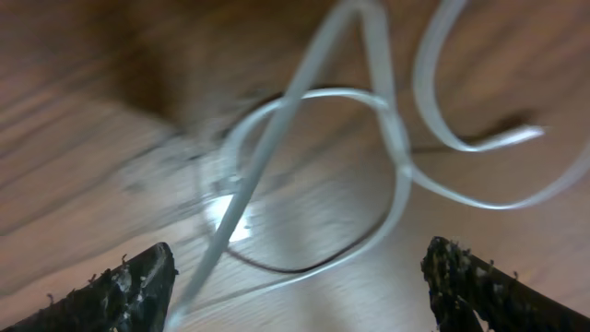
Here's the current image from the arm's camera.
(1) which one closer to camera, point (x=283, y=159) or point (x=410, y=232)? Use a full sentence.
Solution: When point (x=283, y=159) and point (x=410, y=232) are compared by distance to the camera, the closer is point (x=283, y=159).
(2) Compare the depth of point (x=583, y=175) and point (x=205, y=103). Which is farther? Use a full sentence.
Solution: In this photo, of point (x=583, y=175) and point (x=205, y=103), the more distant one is point (x=583, y=175).
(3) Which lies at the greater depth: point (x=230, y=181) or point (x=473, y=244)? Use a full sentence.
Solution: Of the pair point (x=230, y=181) and point (x=473, y=244), the one farther out is point (x=473, y=244).
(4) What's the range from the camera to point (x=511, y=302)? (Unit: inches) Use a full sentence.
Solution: Measured from the camera, point (x=511, y=302) is 2.4 inches away.
